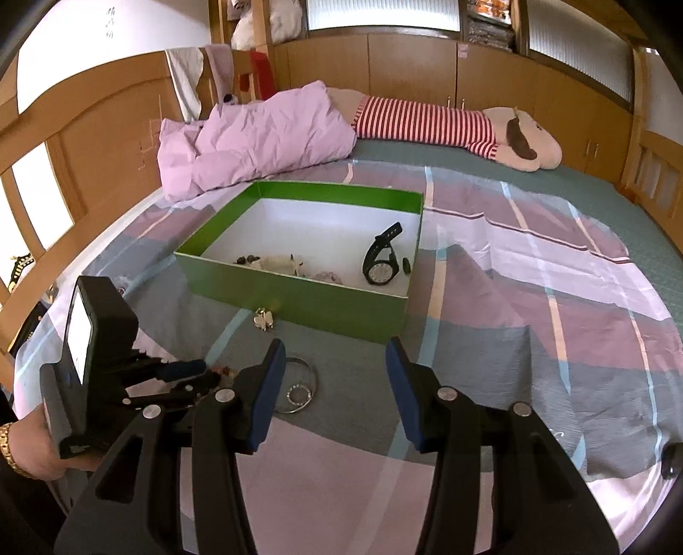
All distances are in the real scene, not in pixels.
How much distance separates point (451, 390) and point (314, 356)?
189mm

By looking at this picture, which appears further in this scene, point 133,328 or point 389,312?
point 389,312

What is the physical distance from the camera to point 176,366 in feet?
0.68

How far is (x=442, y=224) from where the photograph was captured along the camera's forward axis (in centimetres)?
41.3

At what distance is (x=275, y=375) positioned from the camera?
9.8cm

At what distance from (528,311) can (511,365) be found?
97 millimetres

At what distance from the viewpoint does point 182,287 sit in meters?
0.33

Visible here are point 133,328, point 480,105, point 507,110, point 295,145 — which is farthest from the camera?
point 480,105

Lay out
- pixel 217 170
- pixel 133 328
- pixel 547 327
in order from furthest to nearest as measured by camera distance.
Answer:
pixel 217 170
pixel 547 327
pixel 133 328

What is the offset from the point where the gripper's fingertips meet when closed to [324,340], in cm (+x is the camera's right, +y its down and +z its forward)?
(-1.5, 2.7, 13.4)

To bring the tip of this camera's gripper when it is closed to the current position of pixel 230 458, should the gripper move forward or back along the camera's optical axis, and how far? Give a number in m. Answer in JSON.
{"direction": "back", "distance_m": 0.078}

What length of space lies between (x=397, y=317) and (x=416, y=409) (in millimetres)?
151

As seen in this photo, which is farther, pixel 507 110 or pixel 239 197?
pixel 507 110

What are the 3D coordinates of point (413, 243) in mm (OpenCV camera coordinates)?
(105, -48, 355)

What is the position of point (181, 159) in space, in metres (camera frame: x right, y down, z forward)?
(-0.401, -0.303, 0.538)

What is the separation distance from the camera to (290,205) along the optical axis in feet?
1.37

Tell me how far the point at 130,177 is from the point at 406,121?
2.963 ft

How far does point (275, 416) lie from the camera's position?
0.20m

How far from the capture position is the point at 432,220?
1.384ft

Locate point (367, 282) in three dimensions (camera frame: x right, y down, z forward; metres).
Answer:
(0.036, 0.006, 0.316)

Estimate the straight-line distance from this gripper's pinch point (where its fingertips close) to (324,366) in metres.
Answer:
0.12

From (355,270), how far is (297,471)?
24.0 cm

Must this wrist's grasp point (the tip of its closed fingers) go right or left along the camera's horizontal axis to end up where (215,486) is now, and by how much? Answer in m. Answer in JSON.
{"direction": "left", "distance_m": 0.029}

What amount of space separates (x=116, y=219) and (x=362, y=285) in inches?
25.57

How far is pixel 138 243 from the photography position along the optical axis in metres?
0.44

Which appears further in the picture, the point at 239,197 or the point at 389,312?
the point at 239,197

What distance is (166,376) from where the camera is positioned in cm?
19.4
